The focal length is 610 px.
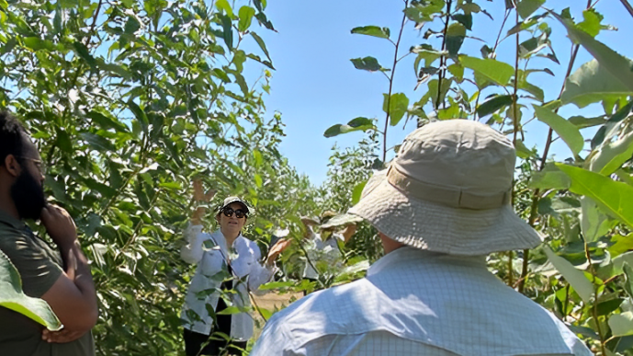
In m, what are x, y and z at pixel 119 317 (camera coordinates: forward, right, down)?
(2.59, -0.87, 0.62)

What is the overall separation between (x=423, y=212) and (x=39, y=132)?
5.58 feet

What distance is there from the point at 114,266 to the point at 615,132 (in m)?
1.91

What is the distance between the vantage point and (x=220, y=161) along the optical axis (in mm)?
3349

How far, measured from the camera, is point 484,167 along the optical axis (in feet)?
3.74

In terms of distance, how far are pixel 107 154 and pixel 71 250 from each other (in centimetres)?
42

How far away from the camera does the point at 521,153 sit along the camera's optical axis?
1411mm

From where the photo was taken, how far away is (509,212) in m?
1.21

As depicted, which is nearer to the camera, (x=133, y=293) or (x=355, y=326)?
(x=355, y=326)

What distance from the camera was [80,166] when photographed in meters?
2.20

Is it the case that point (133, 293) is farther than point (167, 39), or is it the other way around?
point (133, 293)

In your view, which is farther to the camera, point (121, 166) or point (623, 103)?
point (121, 166)

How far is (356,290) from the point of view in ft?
3.70

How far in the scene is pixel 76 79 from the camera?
224cm

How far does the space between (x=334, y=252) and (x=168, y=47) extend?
104cm

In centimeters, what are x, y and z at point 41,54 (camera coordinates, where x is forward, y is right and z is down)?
(211, -98, -44)

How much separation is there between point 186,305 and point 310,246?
7.83 ft

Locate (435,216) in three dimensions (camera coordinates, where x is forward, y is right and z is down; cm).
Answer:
(116, 22, 7)

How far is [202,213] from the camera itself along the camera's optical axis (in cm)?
402

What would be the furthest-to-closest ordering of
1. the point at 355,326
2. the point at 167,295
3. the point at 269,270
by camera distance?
1. the point at 269,270
2. the point at 167,295
3. the point at 355,326

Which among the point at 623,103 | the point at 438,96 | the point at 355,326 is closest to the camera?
the point at 355,326

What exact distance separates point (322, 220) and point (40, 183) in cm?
99

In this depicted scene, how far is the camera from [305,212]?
168 inches
